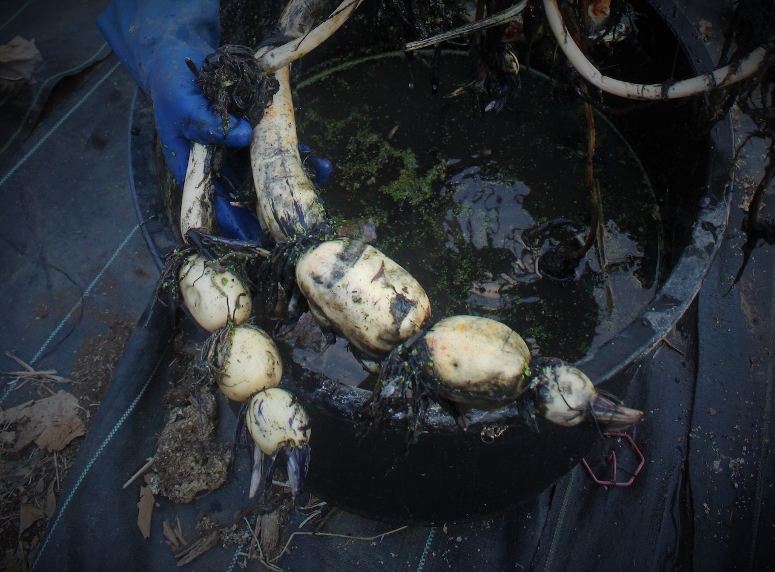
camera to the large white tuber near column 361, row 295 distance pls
24.1 inches
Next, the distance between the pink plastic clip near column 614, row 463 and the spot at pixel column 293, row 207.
19.6 inches
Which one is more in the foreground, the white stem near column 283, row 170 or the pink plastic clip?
the white stem
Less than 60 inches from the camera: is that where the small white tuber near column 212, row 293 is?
yes
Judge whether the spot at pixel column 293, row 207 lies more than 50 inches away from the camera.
no
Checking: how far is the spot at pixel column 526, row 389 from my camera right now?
23.6 inches
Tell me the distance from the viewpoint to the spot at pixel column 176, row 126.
30.7 inches
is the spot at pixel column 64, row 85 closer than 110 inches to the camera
yes
